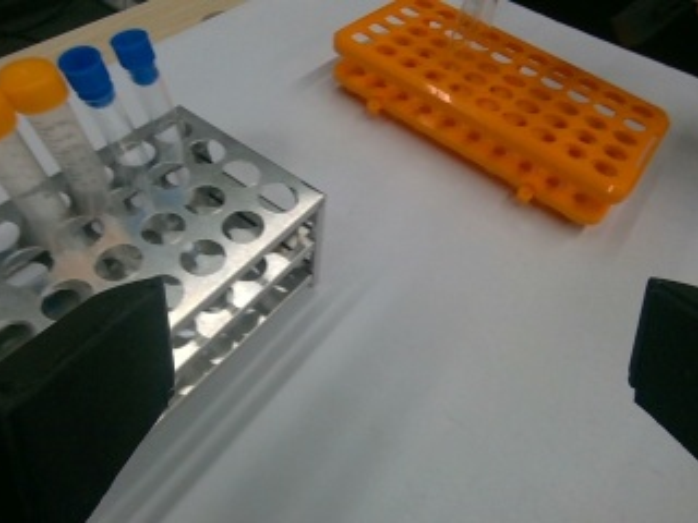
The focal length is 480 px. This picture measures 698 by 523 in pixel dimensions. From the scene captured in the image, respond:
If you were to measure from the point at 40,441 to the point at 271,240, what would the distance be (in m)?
0.154

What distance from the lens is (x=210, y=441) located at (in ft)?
0.742

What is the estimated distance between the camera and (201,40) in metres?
0.423

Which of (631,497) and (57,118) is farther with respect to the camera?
(631,497)

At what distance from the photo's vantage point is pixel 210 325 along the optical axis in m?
0.214

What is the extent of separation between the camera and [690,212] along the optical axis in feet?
1.183

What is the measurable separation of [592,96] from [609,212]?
0.089 metres

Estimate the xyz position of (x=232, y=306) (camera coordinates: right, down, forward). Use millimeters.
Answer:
(-54, 21, 221)

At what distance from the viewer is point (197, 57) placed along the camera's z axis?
1.334 ft

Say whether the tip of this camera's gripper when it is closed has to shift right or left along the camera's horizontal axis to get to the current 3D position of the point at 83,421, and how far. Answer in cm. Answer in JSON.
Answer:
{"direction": "left", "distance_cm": 4.8}

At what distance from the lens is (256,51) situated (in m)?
0.422

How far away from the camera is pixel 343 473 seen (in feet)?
0.735

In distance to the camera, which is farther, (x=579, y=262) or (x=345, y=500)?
(x=579, y=262)

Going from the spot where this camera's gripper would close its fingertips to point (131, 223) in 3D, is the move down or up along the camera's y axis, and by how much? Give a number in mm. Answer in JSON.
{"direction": "up", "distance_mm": 24}

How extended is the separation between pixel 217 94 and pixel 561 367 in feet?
1.050

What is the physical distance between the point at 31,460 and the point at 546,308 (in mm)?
286

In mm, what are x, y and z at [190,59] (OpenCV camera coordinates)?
(-135, -172, 404)

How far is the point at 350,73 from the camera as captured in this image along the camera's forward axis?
38.3 centimetres

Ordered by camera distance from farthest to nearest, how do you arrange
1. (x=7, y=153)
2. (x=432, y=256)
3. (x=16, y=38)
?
(x=16, y=38)
(x=432, y=256)
(x=7, y=153)

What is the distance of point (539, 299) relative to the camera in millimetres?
297

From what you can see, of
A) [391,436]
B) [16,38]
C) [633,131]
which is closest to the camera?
[391,436]

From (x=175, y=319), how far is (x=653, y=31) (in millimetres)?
326

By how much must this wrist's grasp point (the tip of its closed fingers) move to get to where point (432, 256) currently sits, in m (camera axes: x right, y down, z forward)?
(0.043, -0.011, 0.194)

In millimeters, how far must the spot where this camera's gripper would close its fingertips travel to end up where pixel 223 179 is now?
141

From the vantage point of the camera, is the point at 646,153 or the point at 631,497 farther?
the point at 646,153

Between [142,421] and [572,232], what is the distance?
0.324m

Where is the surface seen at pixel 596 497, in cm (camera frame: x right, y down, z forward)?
(12.2, 11.7, 23.0)
